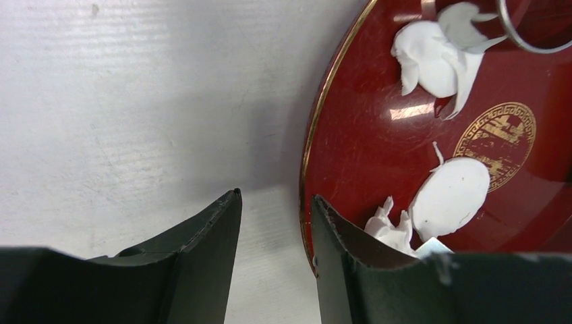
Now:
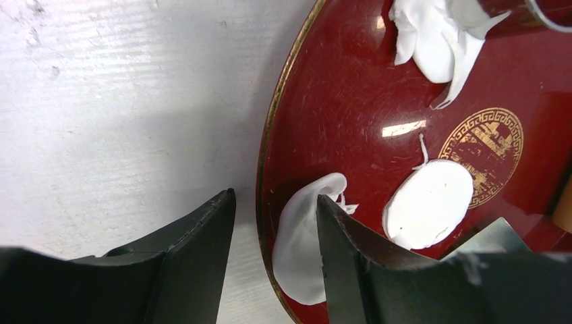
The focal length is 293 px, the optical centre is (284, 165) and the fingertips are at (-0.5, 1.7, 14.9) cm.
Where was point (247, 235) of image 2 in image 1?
[279, 199]
